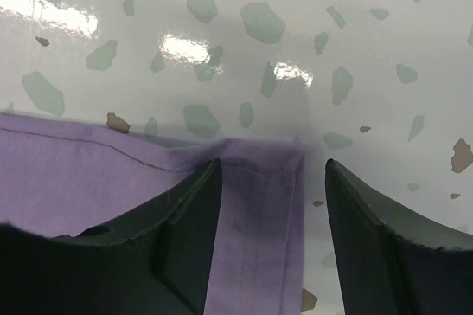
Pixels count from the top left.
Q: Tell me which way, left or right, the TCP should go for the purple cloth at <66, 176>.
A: Left.
